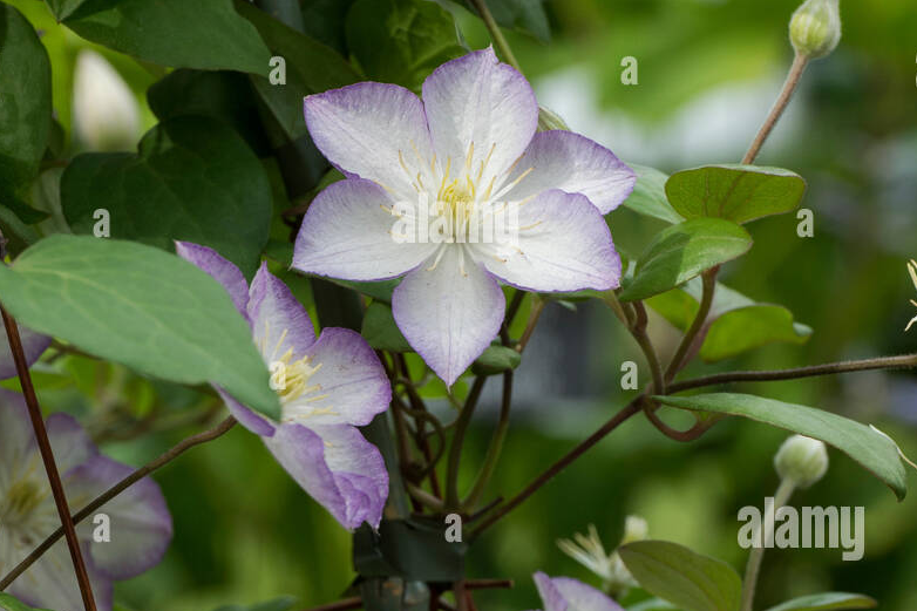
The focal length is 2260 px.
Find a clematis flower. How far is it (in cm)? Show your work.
Position in the image: (457, 201)
Endpoints: (314, 140), (611, 240)
Size in pixels = √((611 − 314)² + (240 − 140)²) = 313 px
True size ≈ 10.4 cm
Depth = focal length × true size ÷ size in pixels = 2260 × 10.4 ÷ 313 = 75.1 cm
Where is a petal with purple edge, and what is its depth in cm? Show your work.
Position in the image: (449, 311)
Endpoints: (448, 386), (449, 245)
Size in pixels = √((449 − 448)² + (386 − 245)²) = 141 px
True size ≈ 4.6 cm
Depth = focal length × true size ÷ size in pixels = 2260 × 4.6 ÷ 141 = 73.7 cm
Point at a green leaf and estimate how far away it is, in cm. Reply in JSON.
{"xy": [135, 312], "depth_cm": 61.7}
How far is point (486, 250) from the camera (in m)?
0.753
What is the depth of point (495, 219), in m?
0.756
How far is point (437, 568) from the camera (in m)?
0.818
